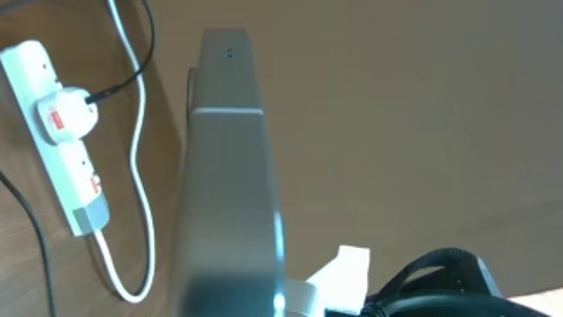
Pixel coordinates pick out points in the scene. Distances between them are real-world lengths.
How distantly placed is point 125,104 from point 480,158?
55.0cm

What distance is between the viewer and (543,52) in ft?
2.862

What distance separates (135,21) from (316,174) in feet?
1.281

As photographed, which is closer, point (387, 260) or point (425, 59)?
point (425, 59)

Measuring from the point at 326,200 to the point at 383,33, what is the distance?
0.280 m

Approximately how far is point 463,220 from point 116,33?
0.618m

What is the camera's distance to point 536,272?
0.942 m

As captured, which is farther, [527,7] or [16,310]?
[527,7]

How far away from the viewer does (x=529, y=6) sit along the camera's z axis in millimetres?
862

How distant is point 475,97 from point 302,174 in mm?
290

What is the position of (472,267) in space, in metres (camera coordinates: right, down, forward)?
(0.083, 0.049, 0.256)

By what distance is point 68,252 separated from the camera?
544mm

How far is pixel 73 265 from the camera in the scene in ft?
1.797

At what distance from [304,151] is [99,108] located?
365 millimetres

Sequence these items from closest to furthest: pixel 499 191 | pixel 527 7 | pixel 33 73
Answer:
1. pixel 33 73
2. pixel 527 7
3. pixel 499 191

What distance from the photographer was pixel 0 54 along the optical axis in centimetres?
52.8

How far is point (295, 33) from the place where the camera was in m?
0.916

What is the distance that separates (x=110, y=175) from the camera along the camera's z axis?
0.679 metres

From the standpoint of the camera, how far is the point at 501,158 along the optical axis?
35.81 inches

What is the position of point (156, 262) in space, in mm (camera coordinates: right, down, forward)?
(-168, 139, 733)

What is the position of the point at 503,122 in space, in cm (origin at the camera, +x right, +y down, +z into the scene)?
(33.3, -5.4, 89.8)

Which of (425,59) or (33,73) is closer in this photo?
(33,73)

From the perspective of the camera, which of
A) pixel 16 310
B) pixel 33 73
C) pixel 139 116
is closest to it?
pixel 16 310
